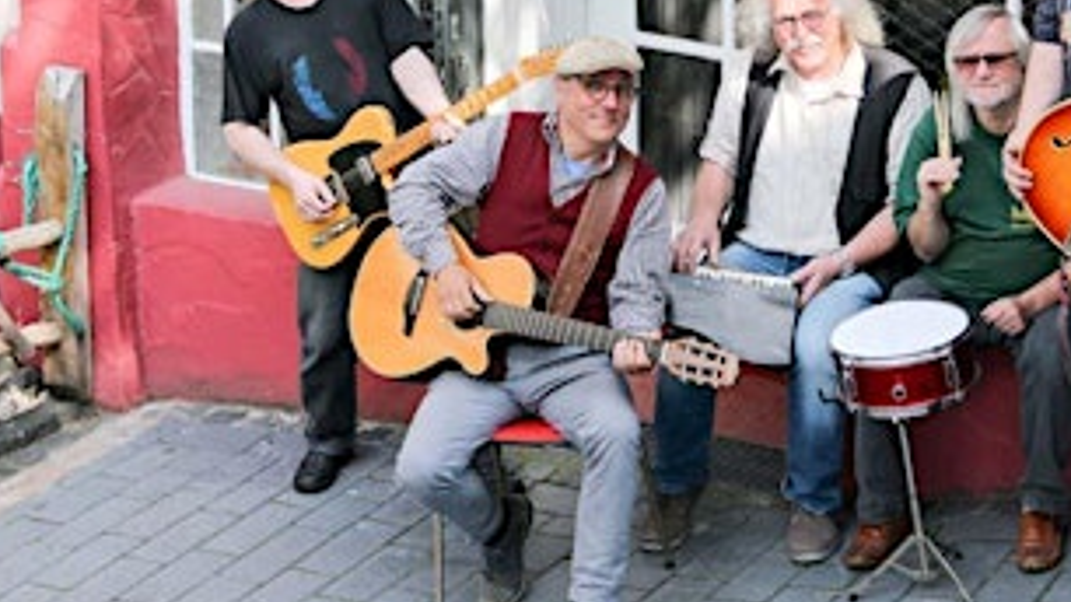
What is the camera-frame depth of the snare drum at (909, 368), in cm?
777.7
